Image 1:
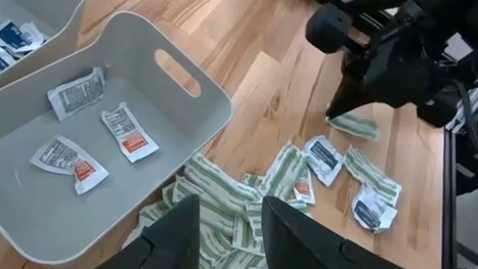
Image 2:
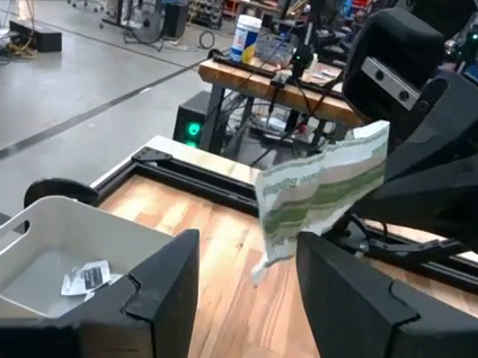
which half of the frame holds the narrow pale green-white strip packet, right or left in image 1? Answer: right
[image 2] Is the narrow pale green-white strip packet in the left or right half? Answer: right
